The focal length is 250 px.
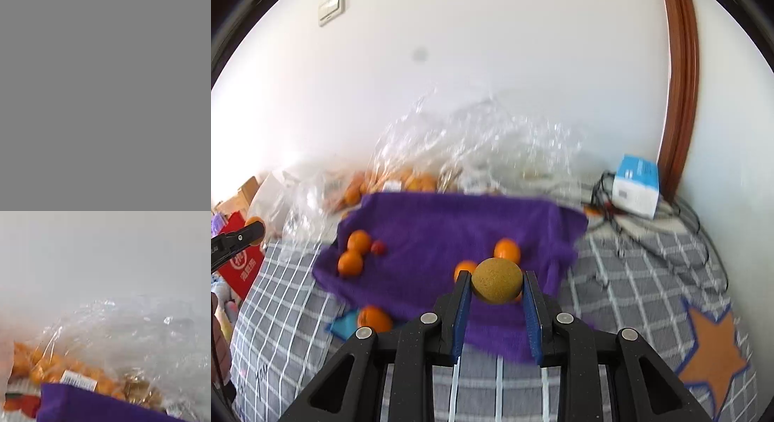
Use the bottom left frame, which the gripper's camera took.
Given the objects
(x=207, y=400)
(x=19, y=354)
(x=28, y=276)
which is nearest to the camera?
(x=19, y=354)

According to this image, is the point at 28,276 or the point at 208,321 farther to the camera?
the point at 208,321

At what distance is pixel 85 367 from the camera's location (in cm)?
40.5

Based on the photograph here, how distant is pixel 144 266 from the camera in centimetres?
44.8

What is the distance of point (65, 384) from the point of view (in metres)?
0.345

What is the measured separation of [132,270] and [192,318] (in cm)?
15.7

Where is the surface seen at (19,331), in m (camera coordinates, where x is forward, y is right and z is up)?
(0.441, -0.159, -0.023)

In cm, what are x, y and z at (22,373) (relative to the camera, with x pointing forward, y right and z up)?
(38.4, -13.7, -9.2)

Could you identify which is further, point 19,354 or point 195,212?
point 195,212

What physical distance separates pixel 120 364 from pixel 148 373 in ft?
0.185

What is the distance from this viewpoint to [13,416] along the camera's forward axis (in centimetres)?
30.0

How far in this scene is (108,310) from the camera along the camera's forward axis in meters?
0.398

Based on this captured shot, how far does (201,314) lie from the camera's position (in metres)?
0.490

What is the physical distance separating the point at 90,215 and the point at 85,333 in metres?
0.210

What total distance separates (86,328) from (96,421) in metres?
0.156

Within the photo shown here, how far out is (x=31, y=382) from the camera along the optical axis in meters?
0.383

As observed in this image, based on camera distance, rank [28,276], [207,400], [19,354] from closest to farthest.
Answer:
[19,354]
[28,276]
[207,400]

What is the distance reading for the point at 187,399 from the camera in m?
0.412

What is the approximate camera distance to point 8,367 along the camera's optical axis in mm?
318

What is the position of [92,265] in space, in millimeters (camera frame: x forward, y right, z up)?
(434, -21, 93)

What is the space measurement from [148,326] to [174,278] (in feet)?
0.365

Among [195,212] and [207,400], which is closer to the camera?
[195,212]

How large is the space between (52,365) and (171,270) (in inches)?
11.06
